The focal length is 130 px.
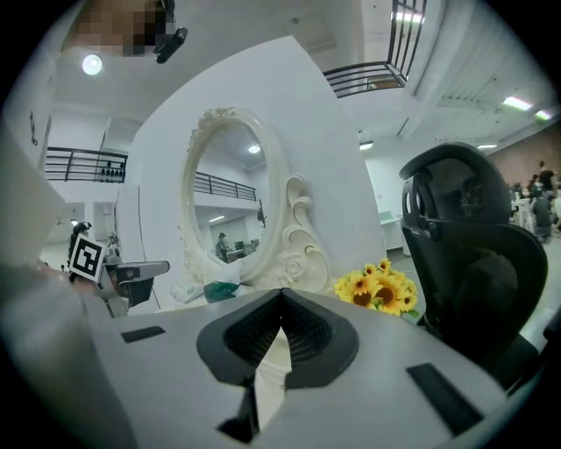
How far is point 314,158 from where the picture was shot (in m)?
0.34

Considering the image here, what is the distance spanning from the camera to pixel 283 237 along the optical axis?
1.126ft

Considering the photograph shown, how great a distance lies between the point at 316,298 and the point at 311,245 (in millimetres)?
238

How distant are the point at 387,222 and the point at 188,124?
3.14 meters

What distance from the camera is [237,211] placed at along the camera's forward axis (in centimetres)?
47.3

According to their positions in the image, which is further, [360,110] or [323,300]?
[360,110]

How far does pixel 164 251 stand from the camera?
2.091ft

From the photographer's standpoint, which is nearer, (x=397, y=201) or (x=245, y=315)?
(x=245, y=315)

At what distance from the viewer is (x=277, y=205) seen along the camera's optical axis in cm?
33.7

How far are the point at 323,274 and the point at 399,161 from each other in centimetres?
321.3

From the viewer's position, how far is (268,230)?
1.154 ft

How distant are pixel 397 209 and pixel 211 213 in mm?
3057

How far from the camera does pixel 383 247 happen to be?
291 mm

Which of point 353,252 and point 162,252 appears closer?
point 353,252

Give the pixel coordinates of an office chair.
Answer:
(473,255)

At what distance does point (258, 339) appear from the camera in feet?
0.24

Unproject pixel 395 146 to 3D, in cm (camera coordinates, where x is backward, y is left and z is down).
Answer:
(-203.9, -238.9, -162.7)

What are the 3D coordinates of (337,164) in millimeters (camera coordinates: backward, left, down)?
(-320, -148, -159)
